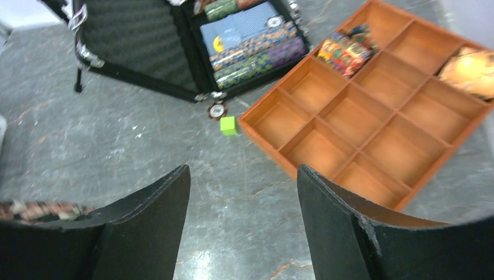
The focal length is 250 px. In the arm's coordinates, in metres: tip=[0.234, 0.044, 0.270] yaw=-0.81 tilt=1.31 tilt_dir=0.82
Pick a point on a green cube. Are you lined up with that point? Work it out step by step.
Green cube: at (227, 121)
Spot straight below the gripper: (281, 221)
Gap right in the picture ≈ -0.083 m
Gap up in the picture ≈ 0.169 m
Picture right, in the arm's axes = (cos(yaw), sin(yaw)) = (cos(-0.81), sin(-0.81)) = (0.689, -0.724)
Picture up, in the arm's axes = (-sin(yaw), cos(yaw)) = (0.724, 0.689)
Move = gap right · picture right + gap up · picture up = -0.083 · (0.689, -0.724) + 0.169 · (0.724, 0.689) = (0.065, 0.177) m
New position = tip + move = (0.234, 0.044) + (0.065, 0.177) = (0.299, 0.221) m
Length of the move = √(0.065² + 0.177²) = 0.189 m
Lined up (within 0.02 m)? 0.189 ≥ 0.02, so no
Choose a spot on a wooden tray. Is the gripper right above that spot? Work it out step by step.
Wooden tray: at (309, 122)
Spot straight below the gripper: (281, 221)
Gap right in the picture ≈ 0.056 m
Gap up in the picture ≈ 0.141 m
Picture right, in the arm's axes = (cos(yaw), sin(yaw)) = (cos(-0.81), sin(-0.81)) = (0.689, -0.724)
Picture up, in the arm's axes = (-sin(yaw), cos(yaw)) = (0.724, 0.689)
Move = gap right · picture right + gap up · picture up = 0.056 · (0.689, -0.724) + 0.141 · (0.724, 0.689) = (0.141, 0.057) m
New position = tip + move = (0.234, 0.044) + (0.141, 0.057) = (0.375, 0.101) m
Length of the move = √(0.141² + 0.057²) = 0.152 m
Lined up (within 0.02 m)? 0.152 ≥ 0.02, so no
